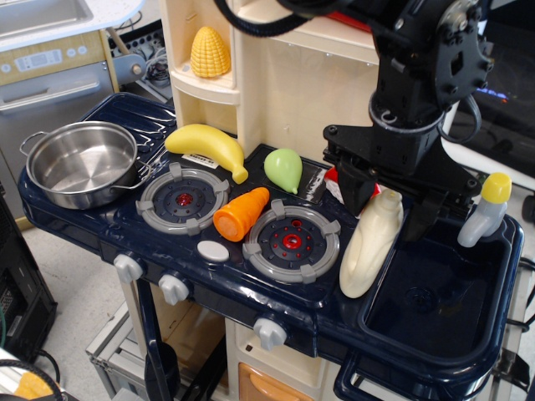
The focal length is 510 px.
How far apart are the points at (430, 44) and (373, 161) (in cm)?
10.1
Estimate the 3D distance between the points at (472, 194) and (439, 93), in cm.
7.8
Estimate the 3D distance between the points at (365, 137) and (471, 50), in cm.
10.0
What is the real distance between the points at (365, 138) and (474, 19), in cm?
11.6
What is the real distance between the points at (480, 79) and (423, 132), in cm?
3.8
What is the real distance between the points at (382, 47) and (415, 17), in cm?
6.1
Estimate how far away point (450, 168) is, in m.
0.30
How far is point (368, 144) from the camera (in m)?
0.32
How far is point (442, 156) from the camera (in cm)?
30.9
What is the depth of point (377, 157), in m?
0.31
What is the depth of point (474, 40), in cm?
22.9
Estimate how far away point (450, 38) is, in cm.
21.6
